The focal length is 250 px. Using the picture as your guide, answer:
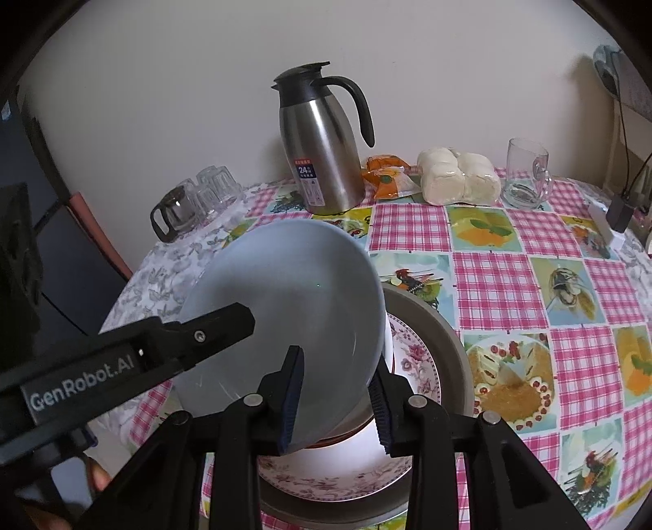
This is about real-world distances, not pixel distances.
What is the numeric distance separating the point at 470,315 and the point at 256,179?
0.64 meters

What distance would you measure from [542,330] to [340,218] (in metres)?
0.36

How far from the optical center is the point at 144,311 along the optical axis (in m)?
0.42

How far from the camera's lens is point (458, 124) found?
16.36 inches

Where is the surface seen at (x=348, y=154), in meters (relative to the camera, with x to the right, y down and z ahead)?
(0.031, -0.226, 0.382)

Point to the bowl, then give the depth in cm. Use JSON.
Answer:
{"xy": [285, 310], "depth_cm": 15.6}

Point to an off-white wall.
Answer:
(183,81)

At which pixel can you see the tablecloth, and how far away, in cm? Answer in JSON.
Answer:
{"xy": [501, 285], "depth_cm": 26.7}

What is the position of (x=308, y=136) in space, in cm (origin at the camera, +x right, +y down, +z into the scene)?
(-3.5, -23.9, 34.6)

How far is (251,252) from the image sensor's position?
5.86 inches

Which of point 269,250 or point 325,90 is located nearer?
point 269,250

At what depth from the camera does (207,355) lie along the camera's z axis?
0.315ft

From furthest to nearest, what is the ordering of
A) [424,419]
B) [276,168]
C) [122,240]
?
[122,240] → [276,168] → [424,419]

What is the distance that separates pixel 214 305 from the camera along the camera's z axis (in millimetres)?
145

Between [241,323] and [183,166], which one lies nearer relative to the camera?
[241,323]

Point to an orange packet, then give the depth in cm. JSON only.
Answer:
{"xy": [385, 177], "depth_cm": 41.0}

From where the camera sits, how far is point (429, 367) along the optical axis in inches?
7.27

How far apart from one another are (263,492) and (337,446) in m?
0.07

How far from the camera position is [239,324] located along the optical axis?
0.12 m

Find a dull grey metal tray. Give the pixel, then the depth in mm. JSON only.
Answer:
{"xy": [452, 351], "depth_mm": 184}

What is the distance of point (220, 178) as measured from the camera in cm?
55.1

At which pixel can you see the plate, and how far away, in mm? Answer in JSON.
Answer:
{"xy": [415, 358], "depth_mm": 200}

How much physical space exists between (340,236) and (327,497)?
0.17 m
